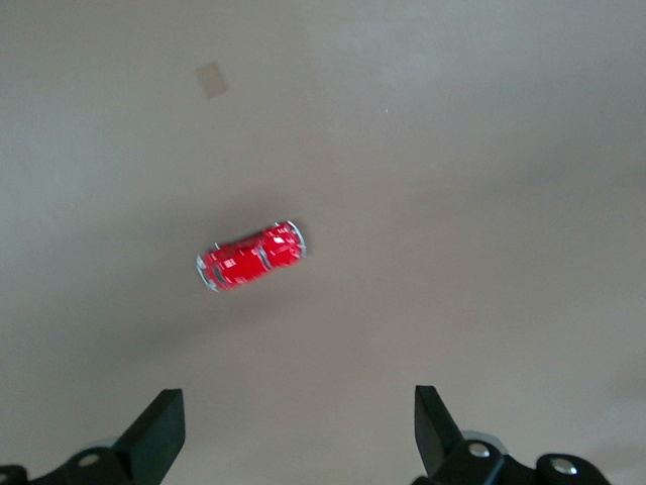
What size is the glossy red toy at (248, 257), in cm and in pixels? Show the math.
True span ~ 12.0 cm
Edge pixels: (201, 276), (302, 237)
Apparent span = sqrt((302 - 201)**2 + (276 - 237)**2) = 108 px
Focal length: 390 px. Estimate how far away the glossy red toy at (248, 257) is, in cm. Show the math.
Depth = focal length * true span / apparent span = 390 * 12.0 / 108 = 43.3 cm
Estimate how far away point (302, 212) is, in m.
0.428
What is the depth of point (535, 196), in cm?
44.9
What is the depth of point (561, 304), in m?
0.498
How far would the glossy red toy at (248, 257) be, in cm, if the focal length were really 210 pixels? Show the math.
Depth = focal length * true span / apparent span = 210 * 12.0 / 108 = 23.3 cm
